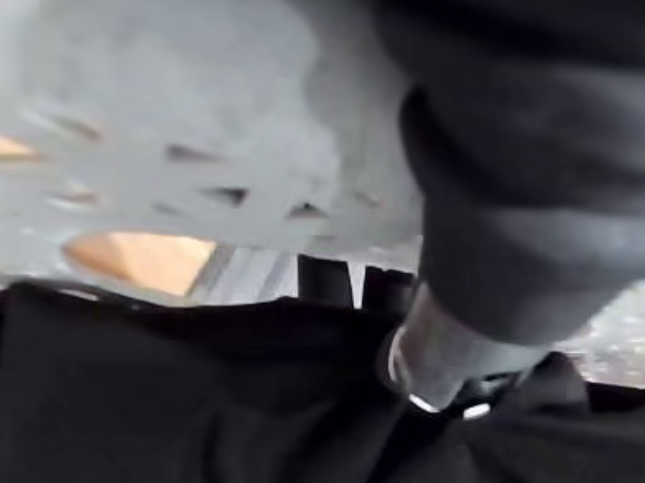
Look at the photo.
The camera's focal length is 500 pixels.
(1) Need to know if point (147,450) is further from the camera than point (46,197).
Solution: Yes
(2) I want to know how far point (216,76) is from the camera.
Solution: Roughly 7.1cm
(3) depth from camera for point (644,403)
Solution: Roughly 13.3cm
